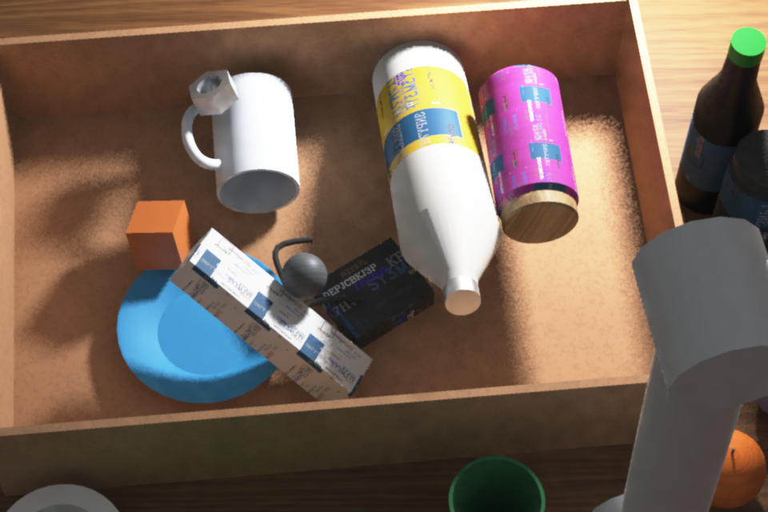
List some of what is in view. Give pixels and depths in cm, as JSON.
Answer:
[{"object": "bottle", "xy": [436, 170], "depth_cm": 162.6}, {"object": "nut", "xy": [214, 93], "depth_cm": 170.8}]

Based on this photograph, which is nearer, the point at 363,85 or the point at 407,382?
the point at 407,382

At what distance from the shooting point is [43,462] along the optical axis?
1.57 metres

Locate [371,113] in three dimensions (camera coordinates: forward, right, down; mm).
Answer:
(1825, -12, -138)

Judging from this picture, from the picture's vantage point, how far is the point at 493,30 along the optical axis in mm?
1770

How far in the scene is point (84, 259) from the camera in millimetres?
1740

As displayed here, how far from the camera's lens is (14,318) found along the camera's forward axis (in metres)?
1.71

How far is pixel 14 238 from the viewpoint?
175.1cm

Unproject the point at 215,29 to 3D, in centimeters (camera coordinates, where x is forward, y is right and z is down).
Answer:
(172.9, -15.4, -20.8)

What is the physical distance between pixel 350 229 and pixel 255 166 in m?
0.12

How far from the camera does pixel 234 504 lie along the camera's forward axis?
162.2 centimetres

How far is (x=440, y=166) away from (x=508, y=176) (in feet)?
0.20

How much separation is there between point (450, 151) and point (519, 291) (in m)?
0.16

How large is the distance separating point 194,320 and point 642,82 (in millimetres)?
461

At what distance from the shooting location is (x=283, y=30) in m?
1.74

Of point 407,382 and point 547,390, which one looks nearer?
point 547,390

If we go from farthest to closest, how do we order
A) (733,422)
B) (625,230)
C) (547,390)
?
(625,230), (547,390), (733,422)

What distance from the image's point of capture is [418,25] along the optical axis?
69.00 inches
